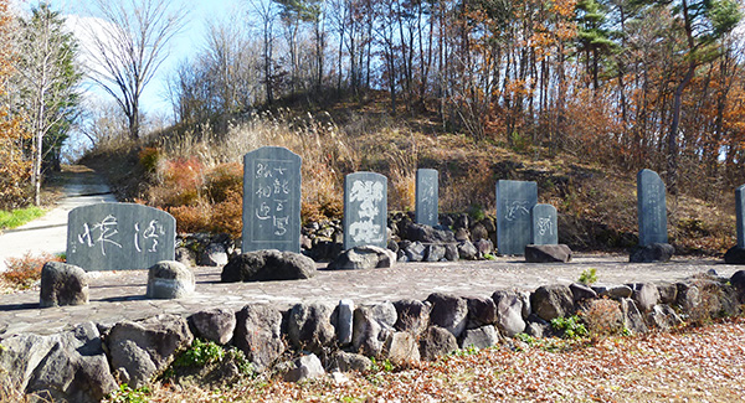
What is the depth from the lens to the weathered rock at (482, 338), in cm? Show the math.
Edges: (461, 342), (498, 334)
Real size across the view ≈ 32.6 cm
Apparent size = √((498 − 461)² + (342 − 334)²) = 38 px
Focal length ≈ 450 px
Depth = focal length × real size / apparent size = 450 × 32.6 / 38 = 386.1 cm
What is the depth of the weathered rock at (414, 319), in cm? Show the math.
Edges: (395, 310), (430, 310)
Real size across the view ≈ 28.5 cm
Apparent size = 430 − 395 = 35 px
Depth = focal length × real size / apparent size = 450 × 28.5 / 35 = 366.4 cm
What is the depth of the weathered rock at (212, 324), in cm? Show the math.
Edges: (188, 320), (236, 320)
Real size across the view ≈ 31.8 cm
Apparent size = 236 − 188 = 48 px
Depth = focal length × real size / apparent size = 450 × 31.8 / 48 = 298.1 cm
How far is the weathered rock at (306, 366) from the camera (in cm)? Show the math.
Edges: (283, 376), (324, 371)
Real size across the view ≈ 29.8 cm
Apparent size = √((324 − 283)² + (376 − 371)²) = 41 px
Depth = focal length × real size / apparent size = 450 × 29.8 / 41 = 327.1 cm
